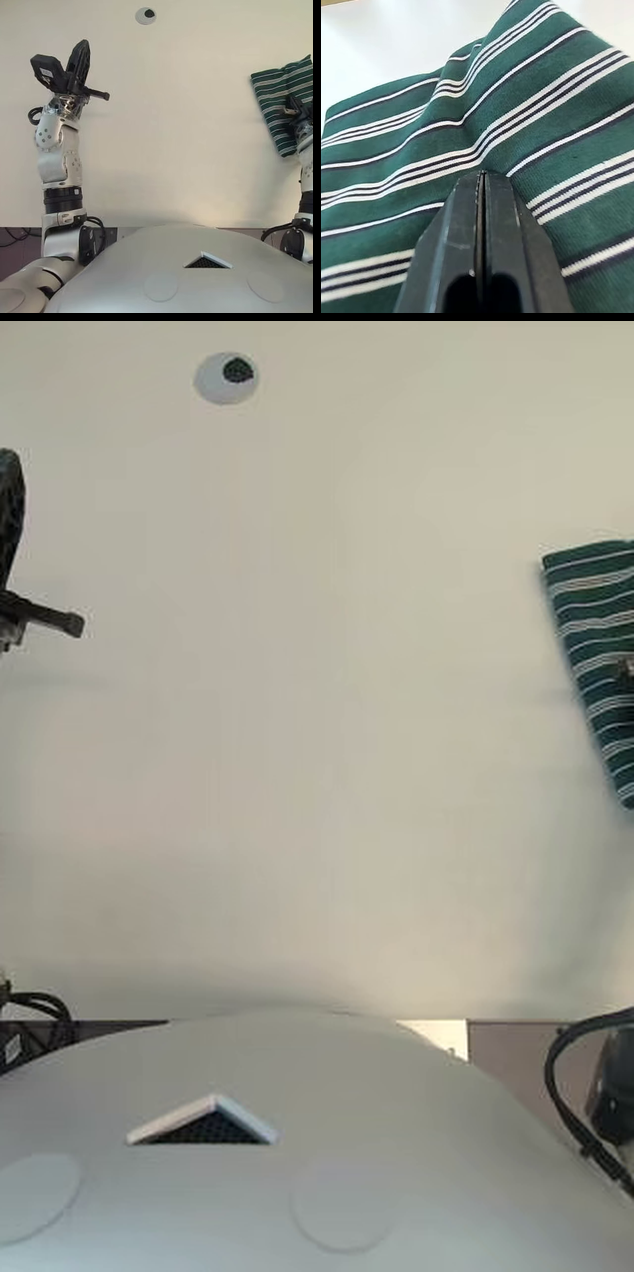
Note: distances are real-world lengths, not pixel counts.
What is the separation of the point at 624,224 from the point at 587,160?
2.4 cm

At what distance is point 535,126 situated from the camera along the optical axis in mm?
94

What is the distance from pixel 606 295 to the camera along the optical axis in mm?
60

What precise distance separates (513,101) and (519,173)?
0.035 meters

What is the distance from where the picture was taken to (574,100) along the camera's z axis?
0.091 metres

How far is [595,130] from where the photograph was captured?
8.4 centimetres

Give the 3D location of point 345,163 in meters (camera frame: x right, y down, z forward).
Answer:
(-0.072, 0.004, 0.120)

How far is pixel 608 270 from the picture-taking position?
6.2 cm

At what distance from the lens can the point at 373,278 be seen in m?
0.072

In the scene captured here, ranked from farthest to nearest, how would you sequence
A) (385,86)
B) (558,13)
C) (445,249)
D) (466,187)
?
(385,86) → (558,13) → (466,187) → (445,249)

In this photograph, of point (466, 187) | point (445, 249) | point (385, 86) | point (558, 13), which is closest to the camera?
point (445, 249)

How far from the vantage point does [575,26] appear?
4.05 inches

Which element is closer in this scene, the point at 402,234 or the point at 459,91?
the point at 402,234

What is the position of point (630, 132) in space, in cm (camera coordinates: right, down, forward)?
(5.5, -0.8, 7.9)

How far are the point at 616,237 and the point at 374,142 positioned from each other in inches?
5.00

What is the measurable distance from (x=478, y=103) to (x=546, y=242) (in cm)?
7.4

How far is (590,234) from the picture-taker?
0.067m

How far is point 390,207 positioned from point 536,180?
6.1 cm

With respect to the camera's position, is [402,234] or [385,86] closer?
[402,234]

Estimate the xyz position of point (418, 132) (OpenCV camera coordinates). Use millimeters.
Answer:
(-30, -12, 113)

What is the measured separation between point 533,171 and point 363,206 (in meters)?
0.074

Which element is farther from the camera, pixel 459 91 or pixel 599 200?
pixel 459 91

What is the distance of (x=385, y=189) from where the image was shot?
9.8 centimetres
